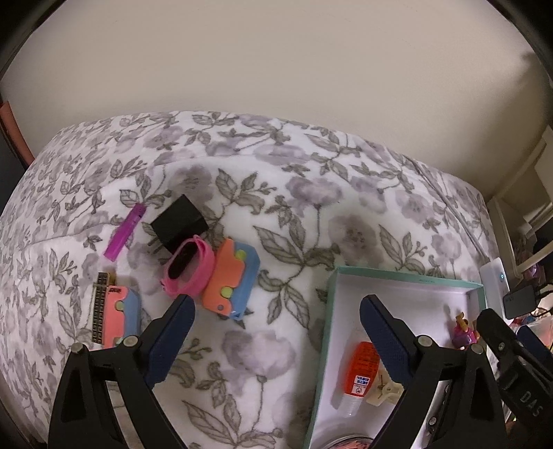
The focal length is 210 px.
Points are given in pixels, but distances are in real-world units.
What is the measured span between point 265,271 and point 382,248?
14.0 centimetres

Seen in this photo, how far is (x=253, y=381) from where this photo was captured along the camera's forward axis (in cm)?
15.1

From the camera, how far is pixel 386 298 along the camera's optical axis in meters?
0.195

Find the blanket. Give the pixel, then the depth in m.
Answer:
(312, 193), 0.261 m

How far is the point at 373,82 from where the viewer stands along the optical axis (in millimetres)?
266

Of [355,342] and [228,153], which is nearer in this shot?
[355,342]

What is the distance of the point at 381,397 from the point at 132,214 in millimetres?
334

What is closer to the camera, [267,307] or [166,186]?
[267,307]

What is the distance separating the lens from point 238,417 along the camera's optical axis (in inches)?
5.13

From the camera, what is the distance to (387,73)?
24.5cm

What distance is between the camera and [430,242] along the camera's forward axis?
240mm

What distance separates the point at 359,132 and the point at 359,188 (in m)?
0.142

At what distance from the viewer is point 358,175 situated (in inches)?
11.33

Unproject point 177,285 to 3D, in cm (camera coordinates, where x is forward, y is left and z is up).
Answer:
(18.9, 9.8, -6.0)

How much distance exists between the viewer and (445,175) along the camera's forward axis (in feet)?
1.066

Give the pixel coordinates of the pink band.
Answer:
(188,265)

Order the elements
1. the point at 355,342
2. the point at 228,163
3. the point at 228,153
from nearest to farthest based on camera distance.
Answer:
the point at 355,342 → the point at 228,163 → the point at 228,153

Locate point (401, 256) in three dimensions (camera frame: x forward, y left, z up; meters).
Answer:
(0.225, -0.151, -0.037)

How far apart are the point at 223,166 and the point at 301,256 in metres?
0.155
